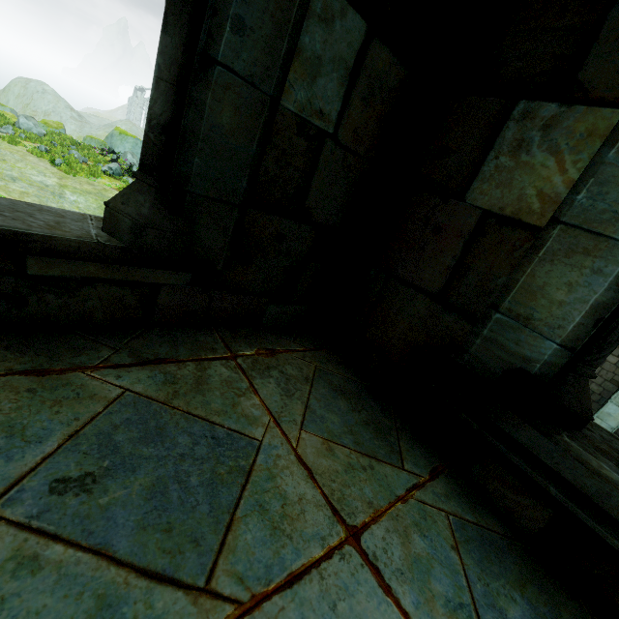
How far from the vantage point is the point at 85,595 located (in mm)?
611

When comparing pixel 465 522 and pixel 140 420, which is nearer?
pixel 140 420

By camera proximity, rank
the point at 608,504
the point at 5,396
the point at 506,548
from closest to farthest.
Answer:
the point at 5,396, the point at 608,504, the point at 506,548

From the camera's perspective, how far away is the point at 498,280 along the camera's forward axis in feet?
4.22

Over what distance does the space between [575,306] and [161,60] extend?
1.67 m

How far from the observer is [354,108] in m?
1.43

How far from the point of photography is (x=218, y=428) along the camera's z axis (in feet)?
3.53

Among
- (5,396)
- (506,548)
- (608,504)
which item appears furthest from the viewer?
(506,548)

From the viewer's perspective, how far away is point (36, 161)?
1686 centimetres

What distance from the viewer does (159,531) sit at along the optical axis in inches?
29.5

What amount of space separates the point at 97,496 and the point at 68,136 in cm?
3299

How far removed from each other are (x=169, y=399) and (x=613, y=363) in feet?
54.8

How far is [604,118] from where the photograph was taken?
1.06m

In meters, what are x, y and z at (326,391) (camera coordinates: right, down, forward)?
(0.08, 0.40, 1.52)

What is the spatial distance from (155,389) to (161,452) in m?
0.27

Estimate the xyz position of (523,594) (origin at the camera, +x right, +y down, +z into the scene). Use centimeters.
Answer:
(67, 89, 97)

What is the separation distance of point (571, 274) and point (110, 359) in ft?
5.64

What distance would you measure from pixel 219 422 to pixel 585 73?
5.92 ft

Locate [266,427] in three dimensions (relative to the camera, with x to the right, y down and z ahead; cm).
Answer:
(-16, 44, 117)

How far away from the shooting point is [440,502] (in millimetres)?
1172

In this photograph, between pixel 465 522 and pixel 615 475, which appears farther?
pixel 465 522

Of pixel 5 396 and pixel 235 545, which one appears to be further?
pixel 5 396

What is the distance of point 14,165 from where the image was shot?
50.2 ft
